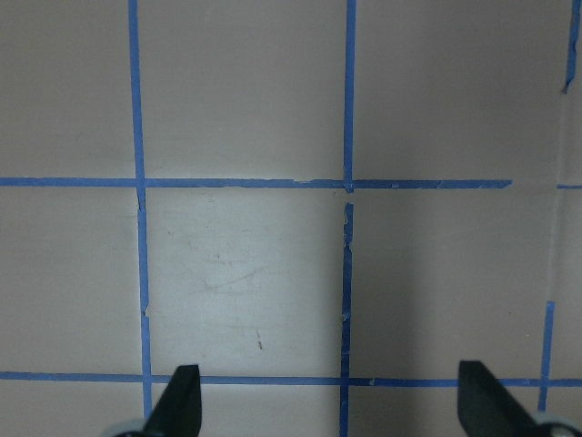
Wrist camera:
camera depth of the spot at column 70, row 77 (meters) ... 0.478
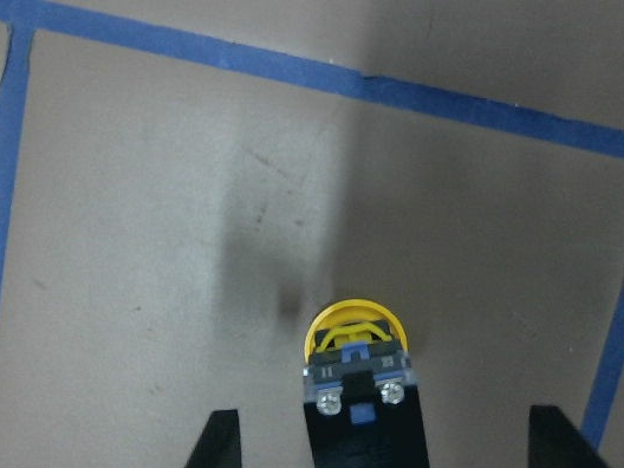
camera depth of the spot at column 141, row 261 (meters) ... 0.211
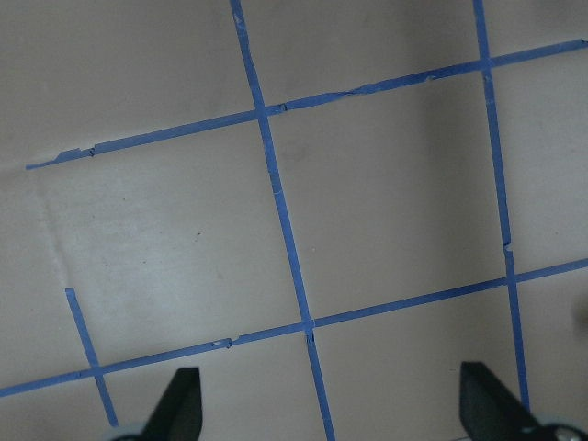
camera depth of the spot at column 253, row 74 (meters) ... 0.430
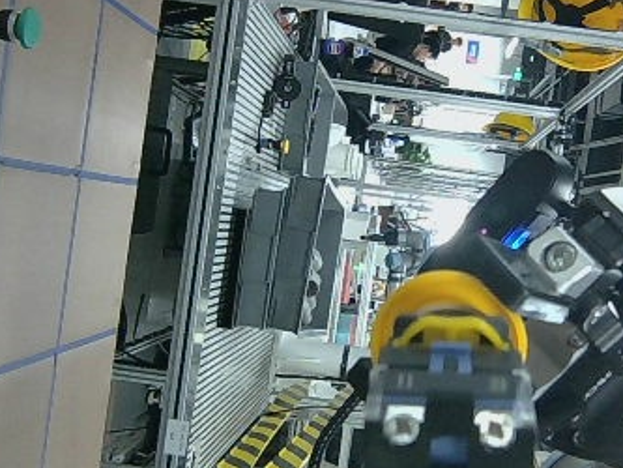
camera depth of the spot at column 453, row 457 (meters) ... 0.309
